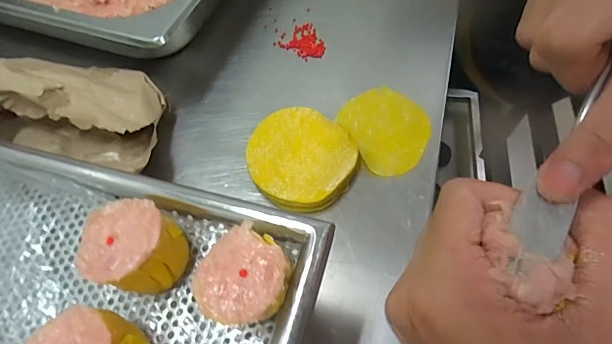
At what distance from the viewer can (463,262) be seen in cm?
14.2

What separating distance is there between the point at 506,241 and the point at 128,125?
0.244 m

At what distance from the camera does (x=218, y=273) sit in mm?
153

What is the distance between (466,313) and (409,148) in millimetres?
181

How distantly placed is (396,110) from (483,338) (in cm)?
21.4

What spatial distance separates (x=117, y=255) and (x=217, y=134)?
172mm

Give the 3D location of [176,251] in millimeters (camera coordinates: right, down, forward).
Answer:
(-57, 35, 177)

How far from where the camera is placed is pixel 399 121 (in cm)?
31.6

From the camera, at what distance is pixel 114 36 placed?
0.956 ft

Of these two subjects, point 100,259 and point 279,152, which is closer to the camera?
point 100,259

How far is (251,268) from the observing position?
0.499 ft

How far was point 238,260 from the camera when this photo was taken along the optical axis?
15.4 centimetres

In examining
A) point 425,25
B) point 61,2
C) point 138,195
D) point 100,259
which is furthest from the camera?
point 425,25

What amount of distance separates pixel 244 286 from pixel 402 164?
17.6 centimetres

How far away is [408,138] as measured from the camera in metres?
0.308

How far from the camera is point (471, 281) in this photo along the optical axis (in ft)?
0.451

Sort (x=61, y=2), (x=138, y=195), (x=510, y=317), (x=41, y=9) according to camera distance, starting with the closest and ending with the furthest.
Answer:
(x=510, y=317) → (x=138, y=195) → (x=41, y=9) → (x=61, y=2)

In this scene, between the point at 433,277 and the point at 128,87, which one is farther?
the point at 128,87

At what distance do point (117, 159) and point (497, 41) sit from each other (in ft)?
1.816

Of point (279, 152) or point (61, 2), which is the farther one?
point (61, 2)

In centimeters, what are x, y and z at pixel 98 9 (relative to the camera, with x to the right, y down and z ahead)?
(-18.8, -14.7, 36.0)

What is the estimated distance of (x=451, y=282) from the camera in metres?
0.139

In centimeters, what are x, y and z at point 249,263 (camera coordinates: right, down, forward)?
(-2.1, 3.4, 15.3)
